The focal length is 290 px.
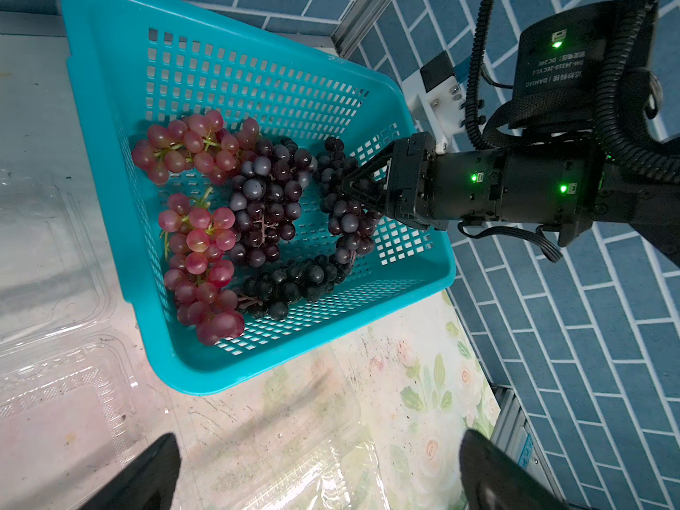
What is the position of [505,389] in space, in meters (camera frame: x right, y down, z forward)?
(0.352, 0.273, 0.626)

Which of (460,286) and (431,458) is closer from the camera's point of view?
(431,458)

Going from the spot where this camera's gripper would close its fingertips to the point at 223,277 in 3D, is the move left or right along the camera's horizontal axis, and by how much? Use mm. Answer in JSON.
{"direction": "left", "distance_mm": 95}

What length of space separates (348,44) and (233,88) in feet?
1.119

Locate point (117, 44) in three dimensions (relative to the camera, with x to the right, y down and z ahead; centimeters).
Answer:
(-16.1, -14.1, 20.2)

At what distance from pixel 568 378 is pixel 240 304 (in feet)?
1.988

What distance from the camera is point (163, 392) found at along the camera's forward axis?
0.749 ft

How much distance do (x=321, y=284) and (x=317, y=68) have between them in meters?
0.212

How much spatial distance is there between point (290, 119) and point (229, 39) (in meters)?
0.116

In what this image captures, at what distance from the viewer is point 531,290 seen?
20.70 inches

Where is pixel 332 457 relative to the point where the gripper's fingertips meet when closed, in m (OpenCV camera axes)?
(-0.003, 0.161, 0.222)

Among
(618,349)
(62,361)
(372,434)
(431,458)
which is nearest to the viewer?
(62,361)

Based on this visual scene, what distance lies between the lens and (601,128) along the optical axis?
0.173m

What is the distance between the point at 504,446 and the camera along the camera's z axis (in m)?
0.542

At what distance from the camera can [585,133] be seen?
201 millimetres

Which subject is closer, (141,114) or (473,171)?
(473,171)

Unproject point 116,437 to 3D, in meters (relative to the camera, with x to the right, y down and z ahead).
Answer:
(-0.175, 0.133, 0.201)

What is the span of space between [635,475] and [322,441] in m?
0.617

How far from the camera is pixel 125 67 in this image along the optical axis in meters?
0.216

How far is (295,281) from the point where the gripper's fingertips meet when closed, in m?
0.196

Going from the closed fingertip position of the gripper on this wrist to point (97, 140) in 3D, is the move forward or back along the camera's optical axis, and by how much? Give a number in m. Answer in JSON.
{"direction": "forward", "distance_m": 0.067}

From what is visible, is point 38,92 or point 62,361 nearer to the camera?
point 62,361

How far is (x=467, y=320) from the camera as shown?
62.5 cm

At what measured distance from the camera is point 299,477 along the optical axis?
0.932ft

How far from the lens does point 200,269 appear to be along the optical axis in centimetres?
23.5

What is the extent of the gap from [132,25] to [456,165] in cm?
25.5

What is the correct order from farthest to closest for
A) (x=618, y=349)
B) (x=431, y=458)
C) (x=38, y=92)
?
(x=618, y=349) > (x=431, y=458) > (x=38, y=92)
